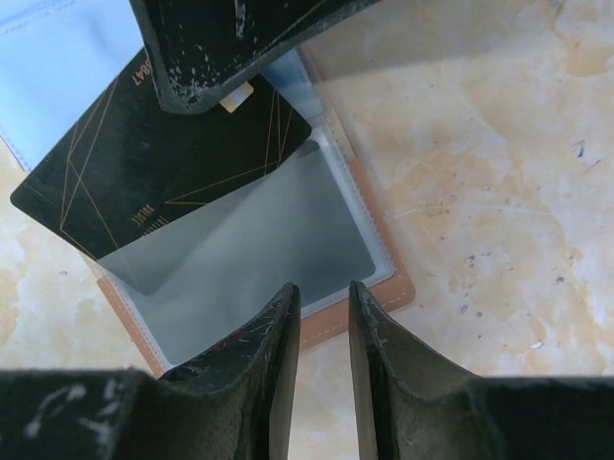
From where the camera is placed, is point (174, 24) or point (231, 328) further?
point (231, 328)

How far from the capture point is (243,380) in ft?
0.230

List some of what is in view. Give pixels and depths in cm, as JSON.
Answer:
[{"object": "black credit card", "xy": [163, 181], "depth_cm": 14.3}]

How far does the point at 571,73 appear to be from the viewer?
0.155 m

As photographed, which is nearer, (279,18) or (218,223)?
(279,18)

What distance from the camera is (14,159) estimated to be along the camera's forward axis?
15.1cm

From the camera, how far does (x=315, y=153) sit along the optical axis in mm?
150

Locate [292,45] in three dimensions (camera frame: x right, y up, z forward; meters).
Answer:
(-0.004, 0.046, 0.107)

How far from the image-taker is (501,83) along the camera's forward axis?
15.4 cm

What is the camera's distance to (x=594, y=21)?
0.151 m

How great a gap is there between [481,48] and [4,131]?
0.536 feet

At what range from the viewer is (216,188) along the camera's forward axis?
0.484 ft

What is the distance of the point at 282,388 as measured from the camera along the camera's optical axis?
0.345 feet

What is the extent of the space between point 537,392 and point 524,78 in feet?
0.508

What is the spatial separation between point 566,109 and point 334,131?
9.1cm

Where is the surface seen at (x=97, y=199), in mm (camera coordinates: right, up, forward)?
(-67, 10, 141)

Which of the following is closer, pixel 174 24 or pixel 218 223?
pixel 174 24
